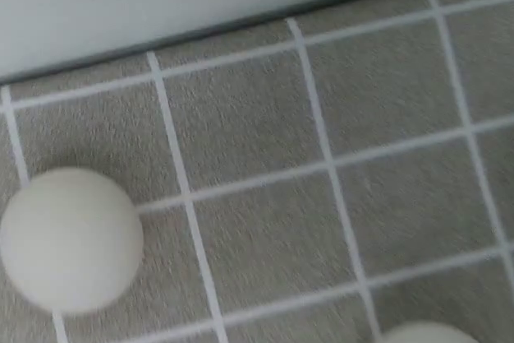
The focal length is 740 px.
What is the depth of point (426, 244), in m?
0.243
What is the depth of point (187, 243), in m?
0.237
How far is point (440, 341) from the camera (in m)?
0.211
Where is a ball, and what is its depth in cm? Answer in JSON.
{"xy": [72, 230], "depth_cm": 20.6}
